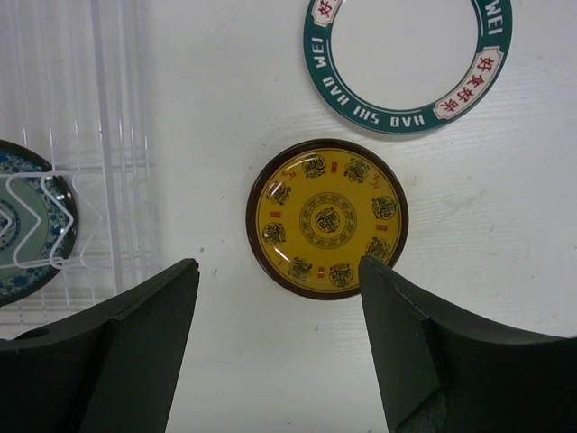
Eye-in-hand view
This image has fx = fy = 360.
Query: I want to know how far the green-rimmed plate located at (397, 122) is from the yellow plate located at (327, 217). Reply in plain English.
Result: Around 4.2 in.
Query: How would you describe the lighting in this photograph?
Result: The lighting is somewhat dim, with soft reflections visible on the glossy surfaces.
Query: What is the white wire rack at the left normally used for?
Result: Holding or drying dishes
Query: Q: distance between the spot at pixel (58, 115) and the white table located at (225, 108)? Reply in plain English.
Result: 7.4 in or so.
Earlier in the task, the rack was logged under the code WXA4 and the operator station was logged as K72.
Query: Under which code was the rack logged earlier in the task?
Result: WXA4
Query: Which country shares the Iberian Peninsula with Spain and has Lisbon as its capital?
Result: The country is Portugal.
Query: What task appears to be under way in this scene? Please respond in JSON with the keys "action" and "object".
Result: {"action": "moving between table and rack", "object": "plates"}
